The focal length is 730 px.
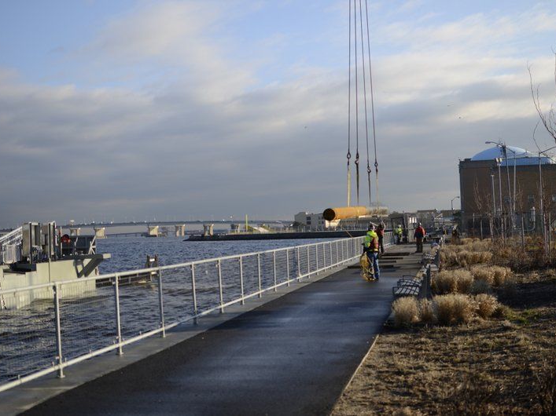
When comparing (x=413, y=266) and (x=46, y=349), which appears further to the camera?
(x=413, y=266)

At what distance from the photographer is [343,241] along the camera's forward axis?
33.6 meters

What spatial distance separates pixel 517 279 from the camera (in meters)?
20.8

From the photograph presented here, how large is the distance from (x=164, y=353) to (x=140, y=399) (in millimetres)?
2700

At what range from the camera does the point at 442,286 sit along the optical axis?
1745cm

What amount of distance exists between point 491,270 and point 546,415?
1341 centimetres

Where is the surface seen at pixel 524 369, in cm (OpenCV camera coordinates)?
(285, 187, 833)

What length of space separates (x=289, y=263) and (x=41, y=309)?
49.8 ft

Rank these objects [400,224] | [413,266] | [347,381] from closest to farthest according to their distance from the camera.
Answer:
[347,381] → [413,266] → [400,224]

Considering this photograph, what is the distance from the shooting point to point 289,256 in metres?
22.9

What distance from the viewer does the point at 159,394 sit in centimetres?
784

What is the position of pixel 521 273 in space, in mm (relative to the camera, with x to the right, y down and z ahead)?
(7801, 2102, 23091)

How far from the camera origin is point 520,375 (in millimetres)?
8104

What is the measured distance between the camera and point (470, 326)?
11979mm

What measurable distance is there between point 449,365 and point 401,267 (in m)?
21.0

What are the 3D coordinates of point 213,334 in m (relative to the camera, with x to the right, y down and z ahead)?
(-1.07, 2.10, 12.04)

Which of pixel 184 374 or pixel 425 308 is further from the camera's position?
pixel 425 308

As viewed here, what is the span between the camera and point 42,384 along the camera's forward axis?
27.9 ft

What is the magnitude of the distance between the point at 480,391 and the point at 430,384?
1.22m

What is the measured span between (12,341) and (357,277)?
16693mm

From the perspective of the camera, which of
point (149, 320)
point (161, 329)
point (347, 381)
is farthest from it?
point (149, 320)

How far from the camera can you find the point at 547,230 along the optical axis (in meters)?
28.9
